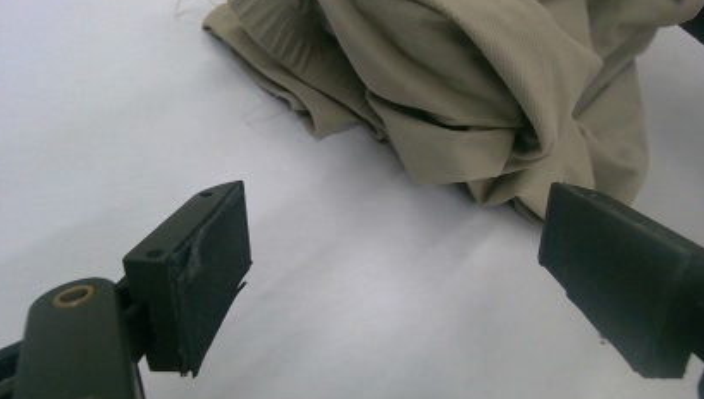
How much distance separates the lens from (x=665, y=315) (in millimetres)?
67

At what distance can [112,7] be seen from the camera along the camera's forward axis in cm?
19.0

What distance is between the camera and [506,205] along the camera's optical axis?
0.695 ft

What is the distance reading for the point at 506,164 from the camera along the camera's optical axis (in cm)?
17.6

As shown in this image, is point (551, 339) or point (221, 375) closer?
point (221, 375)

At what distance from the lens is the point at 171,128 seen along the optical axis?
0.174 meters

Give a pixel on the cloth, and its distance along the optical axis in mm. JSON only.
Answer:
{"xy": [474, 102], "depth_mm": 160}

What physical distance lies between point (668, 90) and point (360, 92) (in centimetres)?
29.8

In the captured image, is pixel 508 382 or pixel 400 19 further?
pixel 508 382

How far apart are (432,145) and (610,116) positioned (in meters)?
0.151

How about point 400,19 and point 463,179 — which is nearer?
point 400,19

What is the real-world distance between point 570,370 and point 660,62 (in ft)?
1.042

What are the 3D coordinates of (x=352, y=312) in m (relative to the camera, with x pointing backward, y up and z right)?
(-0.161, -0.048, 0.000)

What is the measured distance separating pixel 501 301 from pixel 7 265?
0.205 metres

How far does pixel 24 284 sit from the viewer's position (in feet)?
0.437

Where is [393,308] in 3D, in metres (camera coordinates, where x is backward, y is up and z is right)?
(-0.167, -0.049, 0.019)

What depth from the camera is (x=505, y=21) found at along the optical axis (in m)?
0.133

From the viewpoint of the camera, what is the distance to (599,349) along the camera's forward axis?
7.37 inches
